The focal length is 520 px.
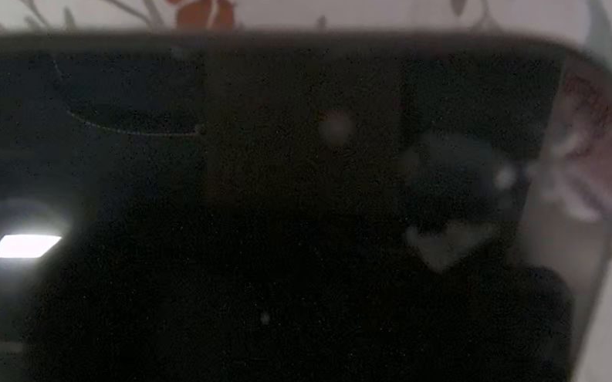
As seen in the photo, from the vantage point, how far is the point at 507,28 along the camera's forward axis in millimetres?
90

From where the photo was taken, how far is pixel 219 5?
0.086 metres

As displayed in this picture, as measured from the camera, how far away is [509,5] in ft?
0.294

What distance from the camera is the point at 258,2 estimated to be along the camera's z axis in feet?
0.284

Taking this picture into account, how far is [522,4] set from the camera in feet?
0.294

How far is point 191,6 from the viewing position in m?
0.086

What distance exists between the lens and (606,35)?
0.092 m
